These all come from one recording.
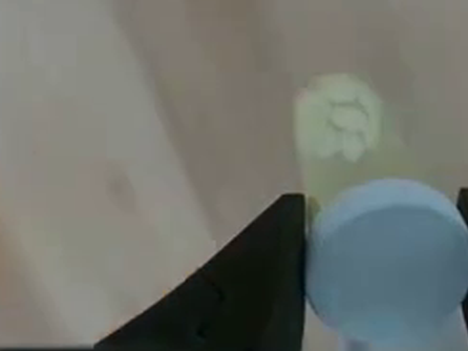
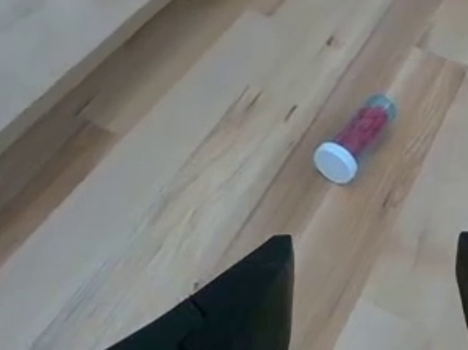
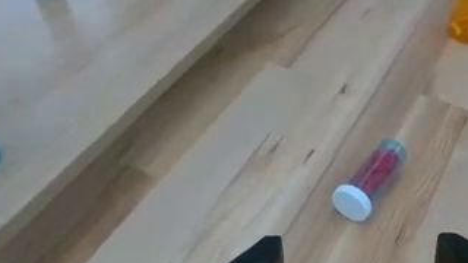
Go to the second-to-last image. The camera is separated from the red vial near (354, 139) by 30.2cm.
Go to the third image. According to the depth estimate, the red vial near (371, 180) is 30.8cm from the camera.
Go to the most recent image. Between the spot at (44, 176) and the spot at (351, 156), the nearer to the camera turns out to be the spot at (44, 176).
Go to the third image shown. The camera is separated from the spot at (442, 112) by 36.6cm.
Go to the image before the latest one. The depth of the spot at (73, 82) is 31.5cm.
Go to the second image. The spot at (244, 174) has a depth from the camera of 31.6cm.
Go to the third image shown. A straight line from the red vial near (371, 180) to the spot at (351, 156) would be 4.0cm long.
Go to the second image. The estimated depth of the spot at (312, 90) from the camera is 35.1cm.
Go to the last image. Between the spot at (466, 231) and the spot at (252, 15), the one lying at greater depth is the spot at (252, 15).
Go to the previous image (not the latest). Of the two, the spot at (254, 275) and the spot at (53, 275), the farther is the spot at (53, 275).
